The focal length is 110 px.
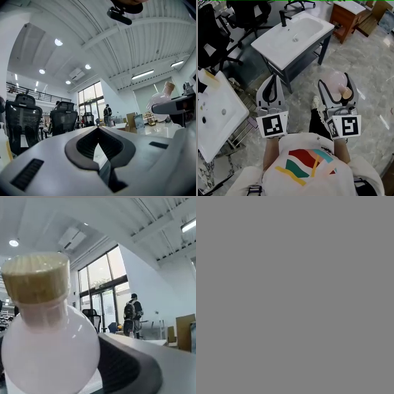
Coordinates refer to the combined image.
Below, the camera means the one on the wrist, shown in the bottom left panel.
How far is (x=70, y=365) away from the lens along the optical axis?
0.254 feet

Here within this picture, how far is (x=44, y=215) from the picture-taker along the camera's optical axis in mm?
3556

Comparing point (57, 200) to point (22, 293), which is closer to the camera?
point (22, 293)

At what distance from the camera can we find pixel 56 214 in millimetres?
3682

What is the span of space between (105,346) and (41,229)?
587.4 centimetres

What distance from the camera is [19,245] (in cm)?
446.5

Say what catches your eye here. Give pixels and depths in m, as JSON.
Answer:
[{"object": "cork stopper", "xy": [34, 278], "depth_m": 0.051}, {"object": "bottle", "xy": [49, 355], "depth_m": 0.071}]

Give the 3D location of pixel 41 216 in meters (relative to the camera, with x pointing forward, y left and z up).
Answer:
(3.541, 2.195, 3.547)

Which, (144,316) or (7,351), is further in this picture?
(144,316)

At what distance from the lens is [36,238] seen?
15.235 ft

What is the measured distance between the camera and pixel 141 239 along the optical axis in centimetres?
234.9

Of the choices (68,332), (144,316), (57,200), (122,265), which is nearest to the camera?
(68,332)

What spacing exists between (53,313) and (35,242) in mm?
6559

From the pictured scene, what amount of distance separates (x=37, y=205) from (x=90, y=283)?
4750 millimetres

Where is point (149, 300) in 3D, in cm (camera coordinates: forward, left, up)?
(384.1, -172.3, -16.4)

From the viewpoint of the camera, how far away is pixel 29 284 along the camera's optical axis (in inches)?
2.00

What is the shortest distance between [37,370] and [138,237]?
9.144ft

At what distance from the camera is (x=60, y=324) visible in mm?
77
